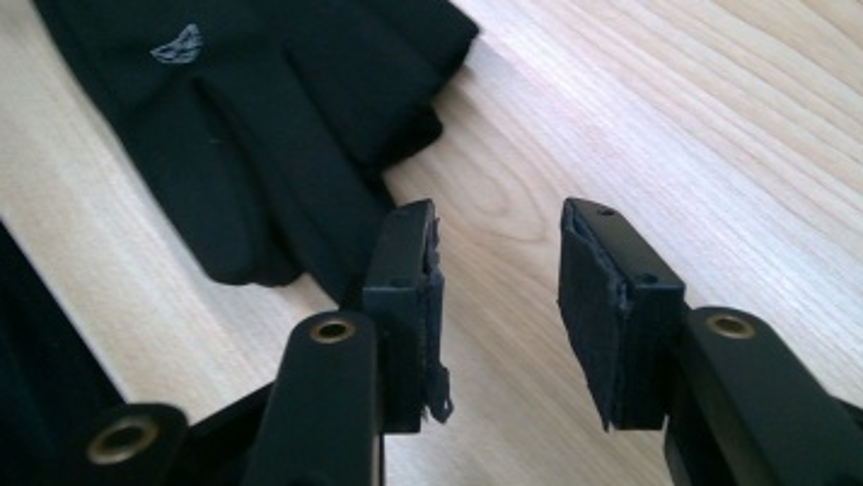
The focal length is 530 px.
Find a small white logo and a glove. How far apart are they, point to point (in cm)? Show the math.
Small white logo: at (177, 54), depth ≈ 16.3 cm
Glove: at (274, 206), depth ≈ 14.8 cm
Difference across the image ≈ 5.9 cm
Depth difference = 16.3 - 14.8 = 1.5 cm
Straight-line distance = sqrt(difference across the image^2 + depth difference^2) = sqrt(5.9^2 + 1.5^2) = 6.1 cm
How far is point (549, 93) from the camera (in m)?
0.167
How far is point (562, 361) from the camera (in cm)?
14.2
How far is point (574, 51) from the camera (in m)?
0.170
